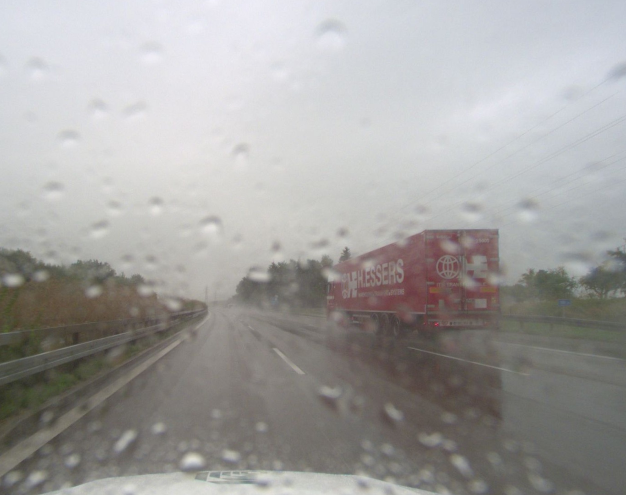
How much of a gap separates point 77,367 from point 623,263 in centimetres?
4038

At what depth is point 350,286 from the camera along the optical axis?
26.4 meters

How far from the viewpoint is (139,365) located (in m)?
10.5

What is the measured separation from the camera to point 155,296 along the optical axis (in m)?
23.6

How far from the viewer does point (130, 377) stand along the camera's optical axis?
8.76 metres

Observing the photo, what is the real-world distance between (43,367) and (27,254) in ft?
204

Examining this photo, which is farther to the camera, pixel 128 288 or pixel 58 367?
pixel 128 288

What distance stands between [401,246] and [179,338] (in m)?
10.9

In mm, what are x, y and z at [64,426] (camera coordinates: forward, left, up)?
(4973, 3162, -2235)

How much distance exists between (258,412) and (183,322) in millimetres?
26154

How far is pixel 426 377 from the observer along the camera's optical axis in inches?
600

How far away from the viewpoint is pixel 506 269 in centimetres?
1605

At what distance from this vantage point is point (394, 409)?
21.4ft

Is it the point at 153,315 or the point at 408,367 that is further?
the point at 153,315

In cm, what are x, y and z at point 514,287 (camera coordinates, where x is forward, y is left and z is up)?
(1601, -634, -140)

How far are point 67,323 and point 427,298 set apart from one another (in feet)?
36.9

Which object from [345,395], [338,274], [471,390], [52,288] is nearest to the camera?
[345,395]

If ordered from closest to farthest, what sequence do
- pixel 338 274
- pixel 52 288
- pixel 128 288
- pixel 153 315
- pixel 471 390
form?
pixel 52 288 → pixel 471 390 → pixel 128 288 → pixel 153 315 → pixel 338 274

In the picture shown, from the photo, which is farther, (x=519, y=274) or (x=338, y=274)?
(x=338, y=274)

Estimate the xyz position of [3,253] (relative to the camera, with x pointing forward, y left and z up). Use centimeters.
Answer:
(5593, 4360, -54)

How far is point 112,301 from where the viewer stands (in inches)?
553

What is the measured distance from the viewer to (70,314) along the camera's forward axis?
10178 millimetres

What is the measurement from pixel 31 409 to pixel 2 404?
445mm
